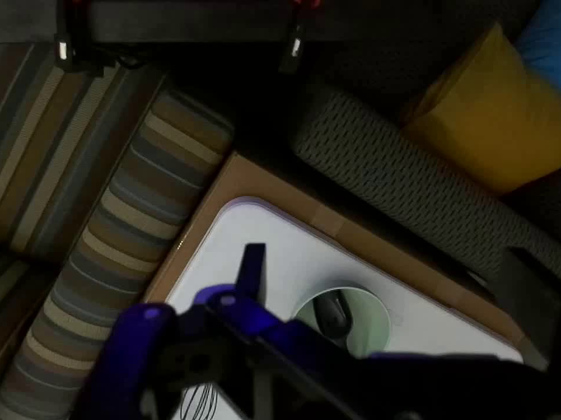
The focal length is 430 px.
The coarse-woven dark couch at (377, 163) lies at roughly 26.3 in from the camera.
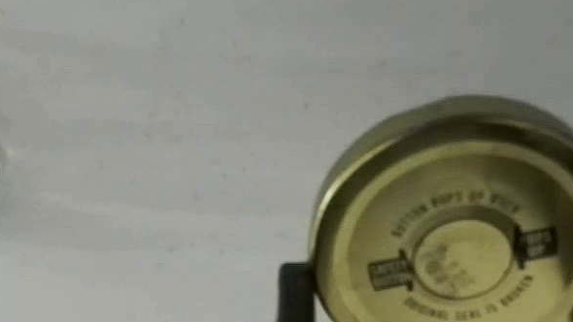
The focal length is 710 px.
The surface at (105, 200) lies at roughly 10.2 in from the camera.
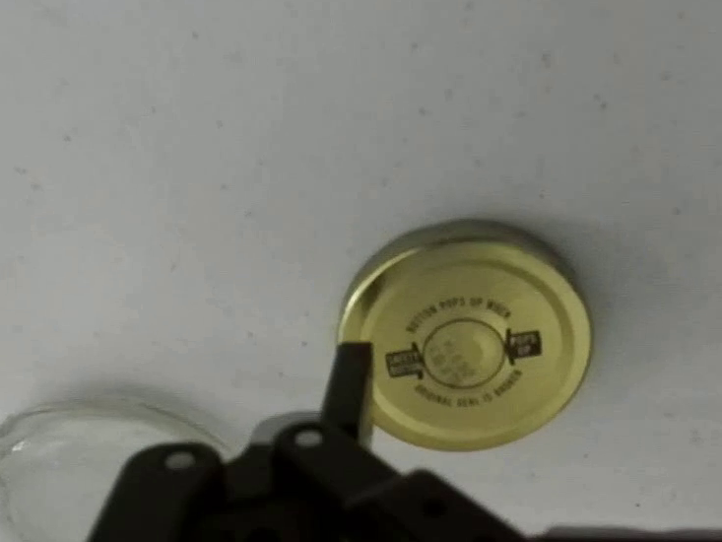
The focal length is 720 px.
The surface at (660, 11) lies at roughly 5.9 in from the camera.
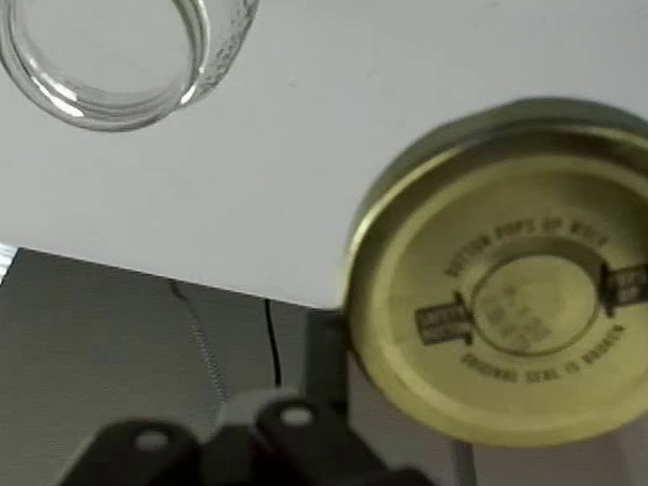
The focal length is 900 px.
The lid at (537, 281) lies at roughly 5.8 in from the camera.
